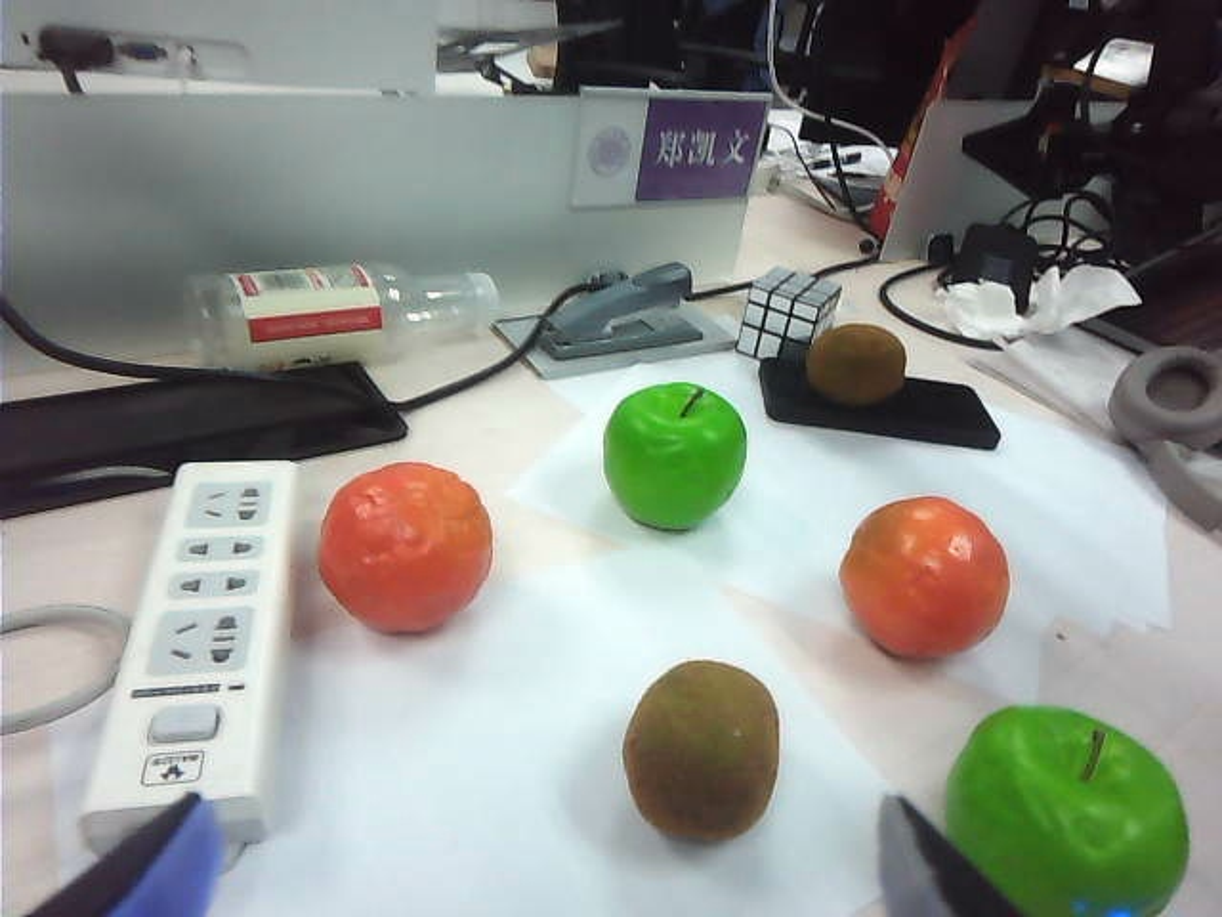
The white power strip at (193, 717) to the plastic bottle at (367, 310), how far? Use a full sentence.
From the white power strip at (193, 717) to the plastic bottle at (367, 310) it is 12.5 inches.
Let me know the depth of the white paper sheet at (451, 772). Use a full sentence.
Looking through the camera, the white paper sheet at (451, 772) is about 13.5 inches away.
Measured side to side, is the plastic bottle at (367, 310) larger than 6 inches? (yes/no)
no
